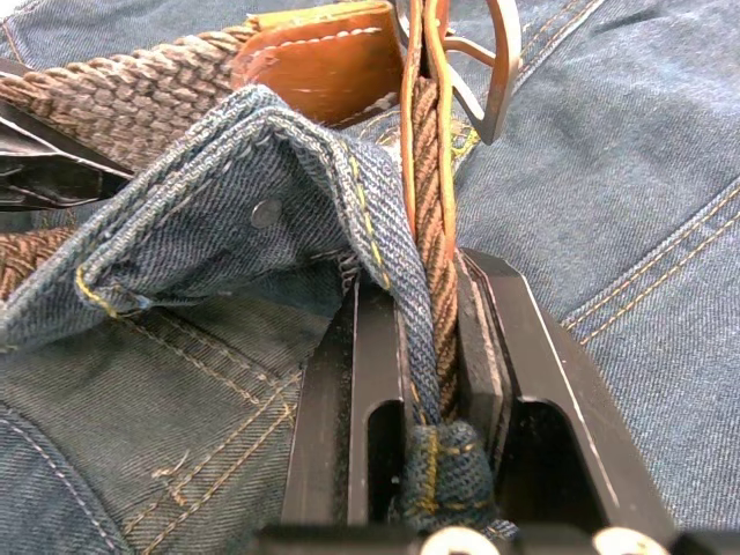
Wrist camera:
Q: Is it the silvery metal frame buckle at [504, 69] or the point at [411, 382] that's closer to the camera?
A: The point at [411, 382] is the nearer one.
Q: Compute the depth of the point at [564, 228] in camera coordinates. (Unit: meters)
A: Depth: 0.15m.
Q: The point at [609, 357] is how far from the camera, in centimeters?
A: It's roughly 13cm from the lens.
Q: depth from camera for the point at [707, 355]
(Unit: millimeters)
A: 127mm or so.
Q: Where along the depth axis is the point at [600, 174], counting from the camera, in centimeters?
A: Depth: 16cm.
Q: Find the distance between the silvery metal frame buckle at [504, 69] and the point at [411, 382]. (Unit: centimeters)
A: I'd say 6cm.
